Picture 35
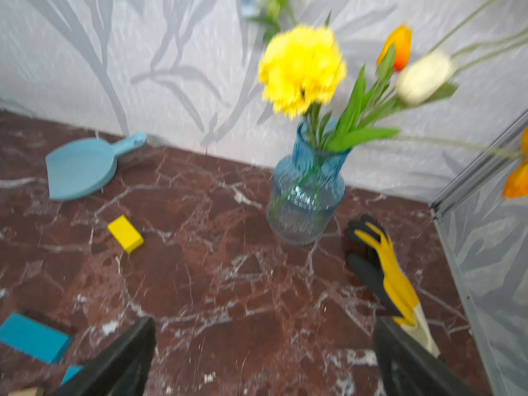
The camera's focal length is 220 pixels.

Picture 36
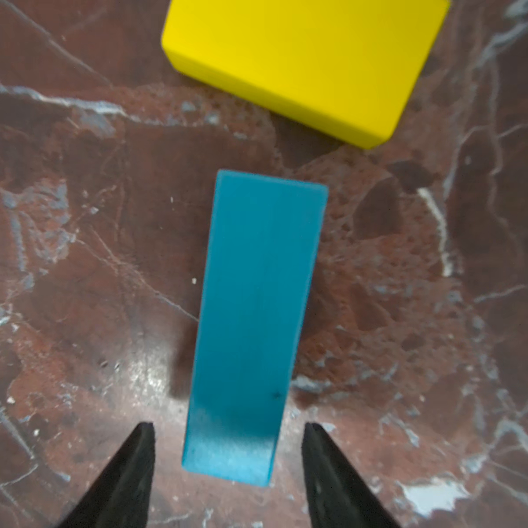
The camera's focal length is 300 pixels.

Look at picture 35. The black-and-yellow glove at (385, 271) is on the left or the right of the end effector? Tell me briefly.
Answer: right
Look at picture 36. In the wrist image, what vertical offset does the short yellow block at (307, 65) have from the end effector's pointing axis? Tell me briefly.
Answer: Roughly 9.6 cm up.
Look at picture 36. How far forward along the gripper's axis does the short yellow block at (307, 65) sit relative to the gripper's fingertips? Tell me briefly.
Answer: 2.0 cm.
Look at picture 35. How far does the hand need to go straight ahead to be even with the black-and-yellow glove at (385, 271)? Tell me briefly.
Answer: 21.4 cm more.
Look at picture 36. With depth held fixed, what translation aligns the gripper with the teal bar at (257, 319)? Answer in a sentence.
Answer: Shift 0.7 cm right and 3.8 cm up.
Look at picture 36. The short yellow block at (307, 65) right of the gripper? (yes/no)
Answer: Yes.
